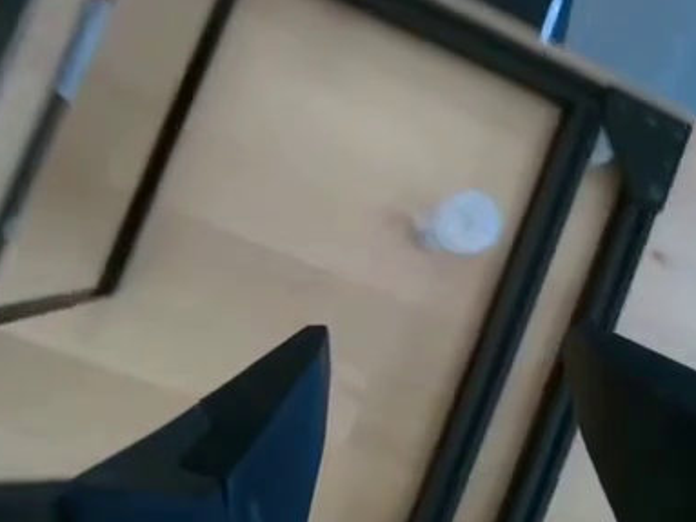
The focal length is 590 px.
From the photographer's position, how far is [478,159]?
357mm

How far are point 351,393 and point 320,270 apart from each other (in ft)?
0.250

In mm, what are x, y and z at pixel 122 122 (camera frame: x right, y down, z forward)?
(-124, -77, 334)

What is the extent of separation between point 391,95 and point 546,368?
193 millimetres

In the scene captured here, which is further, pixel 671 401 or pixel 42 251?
pixel 42 251

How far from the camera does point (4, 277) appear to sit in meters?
0.331

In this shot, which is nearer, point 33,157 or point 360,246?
point 33,157

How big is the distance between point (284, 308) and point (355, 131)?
112 millimetres

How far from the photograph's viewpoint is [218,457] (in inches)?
2.42

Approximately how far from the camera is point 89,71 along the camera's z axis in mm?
331

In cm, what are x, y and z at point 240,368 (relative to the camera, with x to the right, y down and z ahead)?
(-6.1, 6.2, 34.7)

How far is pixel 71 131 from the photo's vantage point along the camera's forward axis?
0.332 m

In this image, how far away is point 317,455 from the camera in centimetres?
9.3

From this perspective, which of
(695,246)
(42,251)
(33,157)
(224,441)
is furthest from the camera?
(695,246)

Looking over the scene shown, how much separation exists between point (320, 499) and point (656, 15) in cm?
122.3

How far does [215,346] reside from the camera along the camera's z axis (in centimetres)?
34.5

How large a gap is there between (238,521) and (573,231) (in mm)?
334

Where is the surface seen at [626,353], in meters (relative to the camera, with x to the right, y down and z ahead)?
(0.043, 0.014, 0.087)

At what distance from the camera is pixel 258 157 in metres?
0.343

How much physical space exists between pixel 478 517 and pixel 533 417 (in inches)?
2.73

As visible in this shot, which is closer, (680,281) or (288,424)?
(288,424)

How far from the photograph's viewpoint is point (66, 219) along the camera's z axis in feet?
1.094

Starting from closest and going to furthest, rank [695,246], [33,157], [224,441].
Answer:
1. [224,441]
2. [33,157]
3. [695,246]
